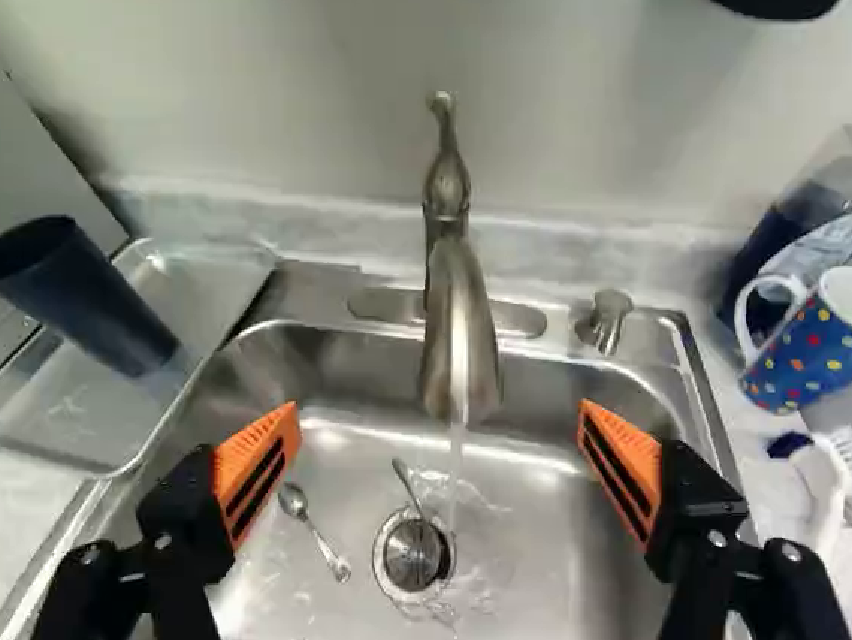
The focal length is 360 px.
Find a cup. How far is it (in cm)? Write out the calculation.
Location: (84, 299)
Endpoints: (65, 338), (114, 266)
Apparent size = √((114 - 65)² + (338 - 266)²) = 87 px
Actual size ≈ 8.4 cm
Distance from the camera = focal length × actual size / apparent size = 360 × 8.4 / 87 = 34.8 cm
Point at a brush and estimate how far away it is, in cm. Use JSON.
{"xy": [827, 479], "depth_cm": 31.6}
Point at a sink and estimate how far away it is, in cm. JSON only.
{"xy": [573, 555], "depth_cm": 48.2}
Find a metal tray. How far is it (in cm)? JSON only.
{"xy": [72, 405], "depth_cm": 38.7}
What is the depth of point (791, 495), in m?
0.33
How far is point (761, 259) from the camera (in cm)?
35.5
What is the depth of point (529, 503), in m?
0.52
